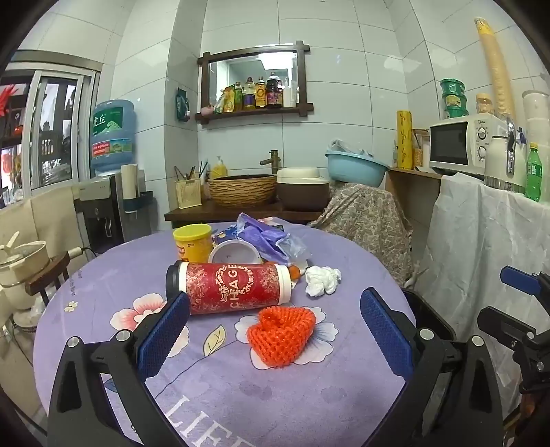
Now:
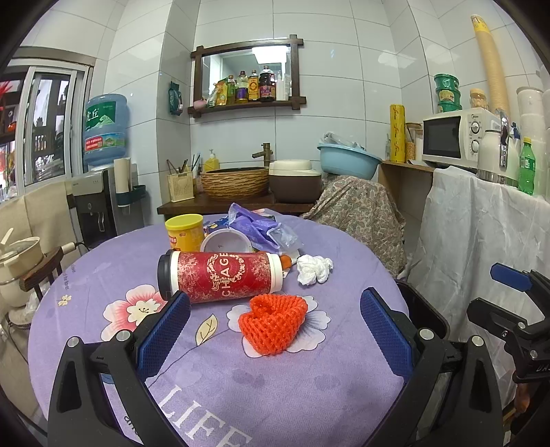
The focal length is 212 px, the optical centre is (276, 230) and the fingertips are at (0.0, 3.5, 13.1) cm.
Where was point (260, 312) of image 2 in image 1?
[268, 324]
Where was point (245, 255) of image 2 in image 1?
[254, 266]
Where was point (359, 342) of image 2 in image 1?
[365, 354]
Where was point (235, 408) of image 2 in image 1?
[242, 419]
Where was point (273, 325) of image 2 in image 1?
[281, 338]
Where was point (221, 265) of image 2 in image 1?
[230, 277]
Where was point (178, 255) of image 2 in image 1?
[186, 267]
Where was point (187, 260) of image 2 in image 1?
[196, 272]
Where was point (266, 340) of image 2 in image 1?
[275, 352]
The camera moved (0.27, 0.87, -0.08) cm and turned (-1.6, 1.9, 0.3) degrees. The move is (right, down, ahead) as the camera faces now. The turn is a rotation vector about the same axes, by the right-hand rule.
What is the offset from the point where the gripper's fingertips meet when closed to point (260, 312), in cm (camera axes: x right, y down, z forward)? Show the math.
Match in image 1: (268, 324)
Lens distortion: small
Corrected for the turn = (268, 324) rotated by (1.6, -1.9, -0.3) degrees = (262, 317)
Parallax in y = 317 - 312 = 5 px, too small to triangulate
Depth ~ 23.4 cm
Right of the camera ~ -1.8 cm
Down from the camera ~ 9.5 cm
From the fingertips = (right, down, depth) - fingertips = (-1.8, 9.5, 23.4) - (0.0, 3.5, 13.1) = (-1.8, 6.0, 10.3) cm
If I closed now, would that point be between the fingertips? no
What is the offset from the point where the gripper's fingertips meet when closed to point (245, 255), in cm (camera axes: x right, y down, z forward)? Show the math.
Match in image 1: (254, 266)
Lens distortion: small
Corrected for the turn = (254, 266) rotated by (1.6, -1.9, -0.3) degrees = (247, 260)
Parallax in y = 260 - 255 = 5 px, too small to triangulate
Depth ~ 30.9 cm
Right of the camera = (x - centre x) * depth / focal length = (245 - 276) * 30.9 / 212 = -4.5 cm
Down from the camera = (y - centre y) * depth / focal length = (255 - 230) * 30.9 / 212 = 3.6 cm
From the fingertips = (right, down, depth) - fingertips = (-4.5, 3.6, 30.9) - (0.0, 3.5, 13.1) = (-4.5, 0.1, 17.8) cm
If I closed now, would that point be between the fingertips? no
